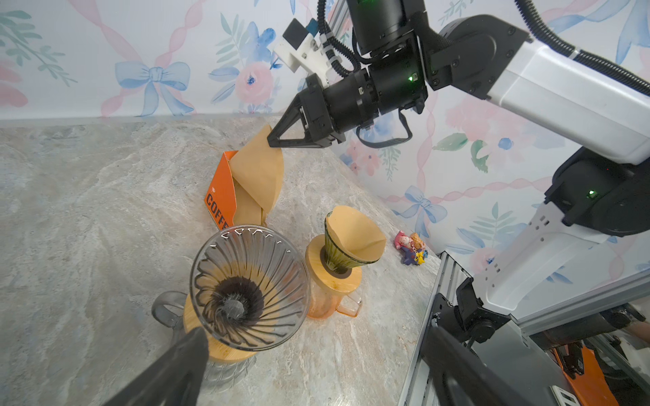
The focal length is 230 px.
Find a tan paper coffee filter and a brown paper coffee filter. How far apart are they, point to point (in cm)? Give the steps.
Tan paper coffee filter: pixel (258, 162), depth ~ 35.7 cm
Brown paper coffee filter: pixel (357, 235), depth ~ 36.7 cm
Gap in the image plane ~ 19.1 cm
Depth gap = 36.7 - 35.7 = 1.0 cm
Distance = sqrt(gap in the image plane**2 + depth gap**2) = sqrt(19.1**2 + 1.0**2) = 19.1 cm
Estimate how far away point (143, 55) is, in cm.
45.4
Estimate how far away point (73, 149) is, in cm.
38.3
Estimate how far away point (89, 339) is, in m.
0.257
